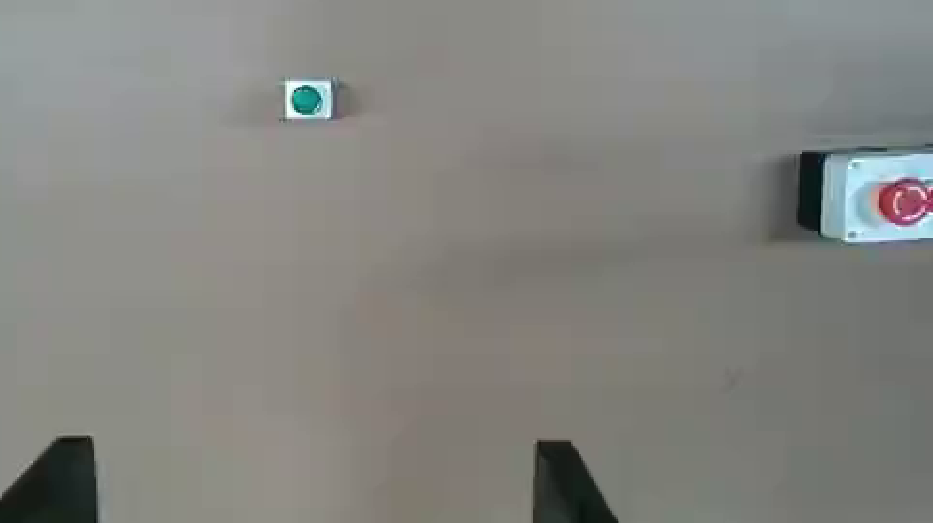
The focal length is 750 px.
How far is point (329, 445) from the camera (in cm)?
69.9
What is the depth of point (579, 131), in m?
0.655
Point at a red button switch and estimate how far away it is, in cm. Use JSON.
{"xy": [905, 199], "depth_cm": 60.6}
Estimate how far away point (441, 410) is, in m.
0.695
